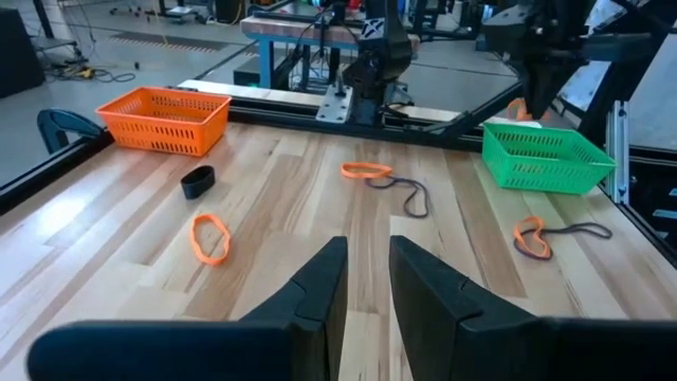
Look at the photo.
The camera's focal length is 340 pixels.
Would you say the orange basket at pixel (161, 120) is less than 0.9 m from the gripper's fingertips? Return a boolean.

true

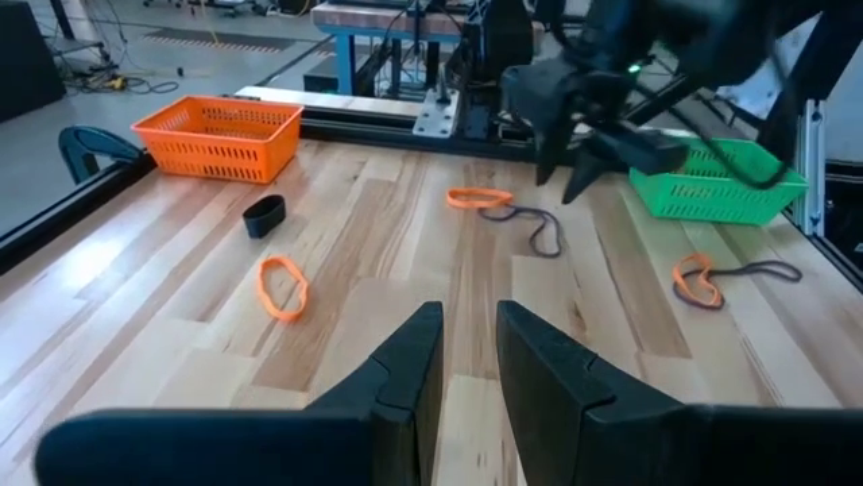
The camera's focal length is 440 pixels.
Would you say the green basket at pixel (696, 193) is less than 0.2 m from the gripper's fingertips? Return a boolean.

false

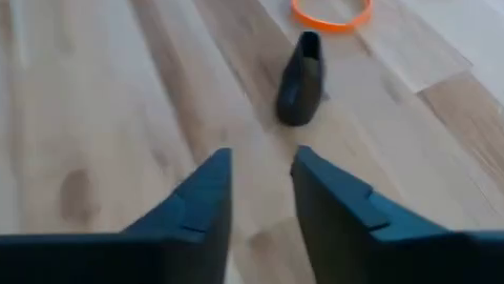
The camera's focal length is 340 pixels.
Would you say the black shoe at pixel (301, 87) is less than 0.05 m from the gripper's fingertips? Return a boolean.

false

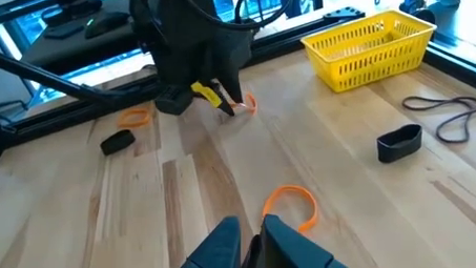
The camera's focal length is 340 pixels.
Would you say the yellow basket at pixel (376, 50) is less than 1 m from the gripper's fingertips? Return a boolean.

true

